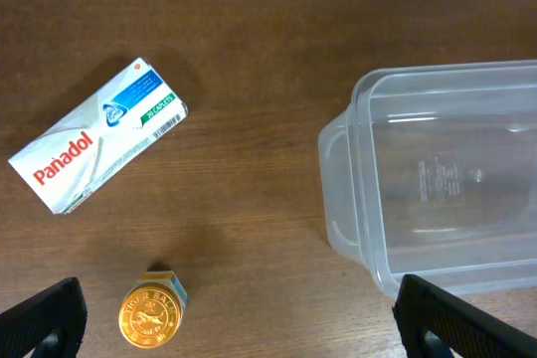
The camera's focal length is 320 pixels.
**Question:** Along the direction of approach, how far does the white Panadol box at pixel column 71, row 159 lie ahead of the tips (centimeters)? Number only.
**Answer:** 13.8

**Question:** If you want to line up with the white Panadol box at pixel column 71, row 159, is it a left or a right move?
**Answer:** left

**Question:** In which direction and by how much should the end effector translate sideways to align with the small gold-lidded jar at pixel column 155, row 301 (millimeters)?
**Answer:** left by 55

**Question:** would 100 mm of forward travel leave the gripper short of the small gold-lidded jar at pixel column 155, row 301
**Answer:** no

